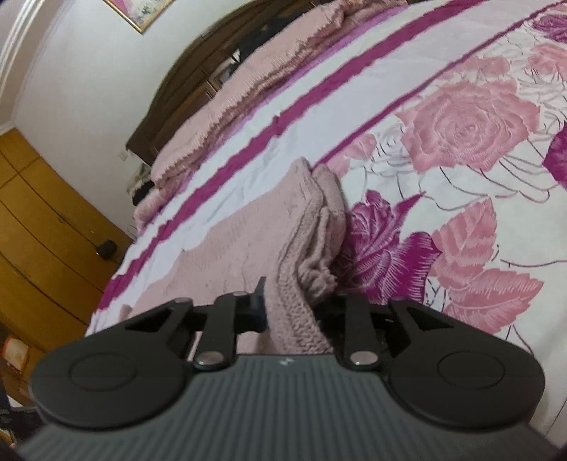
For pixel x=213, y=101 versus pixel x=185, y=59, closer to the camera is pixel x=213, y=101.
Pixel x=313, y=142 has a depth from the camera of 0.31 meters.
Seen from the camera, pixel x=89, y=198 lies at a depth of 2.26 meters.
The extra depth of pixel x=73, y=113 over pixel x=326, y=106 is 1.37 meters.
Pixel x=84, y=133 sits 1.87 meters from the camera.
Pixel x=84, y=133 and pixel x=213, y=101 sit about 1.62 meters from each other.
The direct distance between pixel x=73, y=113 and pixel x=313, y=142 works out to 2.68 meters.
